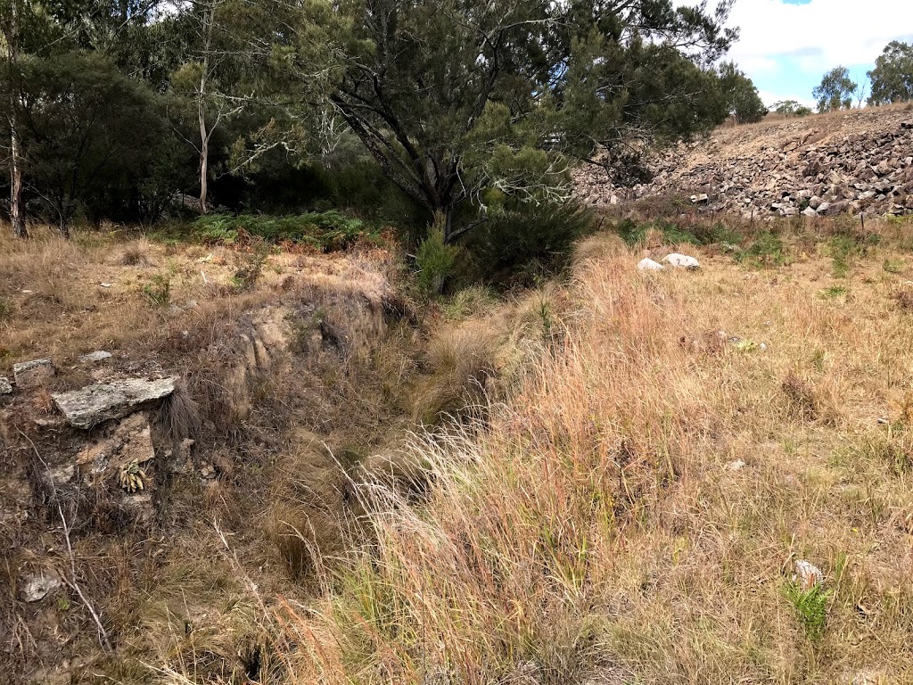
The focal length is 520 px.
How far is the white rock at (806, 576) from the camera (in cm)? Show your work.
Edges: (804, 559), (804, 590)
Real size ≈ 12.4 cm
Apparent size = 590 − 559 = 31 px
Distance = focal length × real size / apparent size = 520 × 12.4 / 31 = 208.0 cm
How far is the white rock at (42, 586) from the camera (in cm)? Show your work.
Edges: (23, 591), (61, 579)
Real size ≈ 24.9 cm
Apparent size = √((61 − 23)² + (591 − 579)²) = 40 px
Distance = focal length × real size / apparent size = 520 × 24.9 / 40 = 323.7 cm
